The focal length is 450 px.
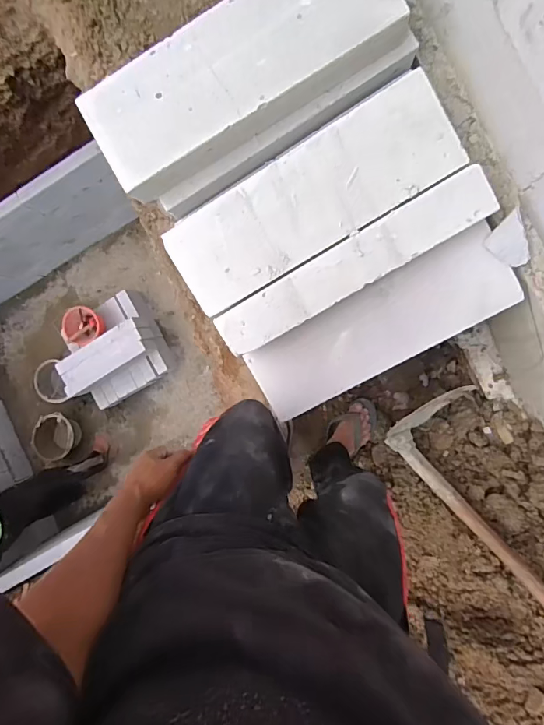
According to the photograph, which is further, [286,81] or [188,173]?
[188,173]

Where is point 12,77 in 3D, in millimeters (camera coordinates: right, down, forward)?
(-944, -1041, 1573)

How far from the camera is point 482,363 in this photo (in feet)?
3.816

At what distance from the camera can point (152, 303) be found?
9.030 feet

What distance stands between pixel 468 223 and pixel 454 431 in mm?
578

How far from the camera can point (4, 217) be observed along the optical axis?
7.095 feet

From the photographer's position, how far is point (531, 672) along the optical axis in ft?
3.181

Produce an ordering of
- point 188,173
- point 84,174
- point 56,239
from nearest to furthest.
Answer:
point 188,173 < point 84,174 < point 56,239

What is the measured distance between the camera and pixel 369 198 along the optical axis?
825 mm

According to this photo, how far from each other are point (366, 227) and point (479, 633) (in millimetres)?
940

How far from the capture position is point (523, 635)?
1002mm

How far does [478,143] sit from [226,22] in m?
0.525

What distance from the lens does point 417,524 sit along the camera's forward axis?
1.156 m

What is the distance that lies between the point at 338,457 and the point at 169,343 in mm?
1895

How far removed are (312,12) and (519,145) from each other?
42.8 centimetres

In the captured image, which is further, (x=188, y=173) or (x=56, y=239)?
(x=56, y=239)

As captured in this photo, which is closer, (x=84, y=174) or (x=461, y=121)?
(x=461, y=121)

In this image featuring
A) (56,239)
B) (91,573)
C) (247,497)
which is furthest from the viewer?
(56,239)

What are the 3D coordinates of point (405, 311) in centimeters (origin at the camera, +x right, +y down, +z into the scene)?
(28.0, -11.0, 93.4)

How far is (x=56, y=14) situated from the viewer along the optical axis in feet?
4.458

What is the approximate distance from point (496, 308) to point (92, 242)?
2.370m

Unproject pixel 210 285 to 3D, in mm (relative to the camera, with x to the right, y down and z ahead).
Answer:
(-124, -157, 893)

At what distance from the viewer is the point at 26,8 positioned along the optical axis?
4.584 ft
